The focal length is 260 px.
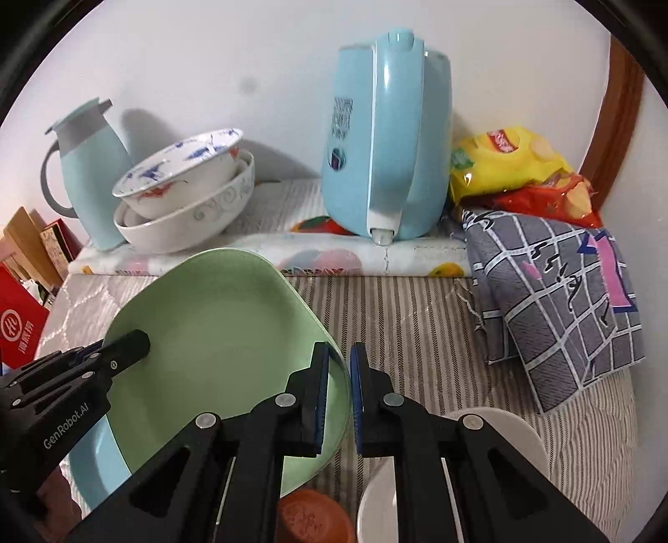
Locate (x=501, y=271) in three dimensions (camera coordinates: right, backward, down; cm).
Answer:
(12.9, -17.6, -1.1)

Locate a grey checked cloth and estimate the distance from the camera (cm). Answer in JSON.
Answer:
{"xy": [555, 293], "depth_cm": 17.9}

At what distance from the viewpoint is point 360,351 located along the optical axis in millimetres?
108

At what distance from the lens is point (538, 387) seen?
136 mm

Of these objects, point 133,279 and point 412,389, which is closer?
point 412,389

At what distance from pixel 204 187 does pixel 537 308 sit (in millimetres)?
320

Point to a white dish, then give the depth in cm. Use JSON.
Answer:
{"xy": [516, 436], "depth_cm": 11.0}

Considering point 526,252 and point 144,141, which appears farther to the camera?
point 144,141

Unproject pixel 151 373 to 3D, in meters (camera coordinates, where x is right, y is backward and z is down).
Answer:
(-0.124, -0.129, 0.058)

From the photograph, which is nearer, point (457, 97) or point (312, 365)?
point (312, 365)

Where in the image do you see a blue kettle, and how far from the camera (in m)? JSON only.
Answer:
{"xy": [388, 138], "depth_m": 0.137}

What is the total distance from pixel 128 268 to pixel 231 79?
28.6 centimetres

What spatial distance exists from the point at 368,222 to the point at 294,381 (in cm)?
18.8

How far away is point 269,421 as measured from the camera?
6.5 cm

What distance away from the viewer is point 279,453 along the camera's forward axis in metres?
0.06

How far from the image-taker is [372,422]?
0.07 metres

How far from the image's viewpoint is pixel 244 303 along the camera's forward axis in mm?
155

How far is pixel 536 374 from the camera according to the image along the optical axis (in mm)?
140

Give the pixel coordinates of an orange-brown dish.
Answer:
(313, 518)

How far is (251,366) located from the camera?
14.1cm

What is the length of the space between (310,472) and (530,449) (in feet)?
0.44
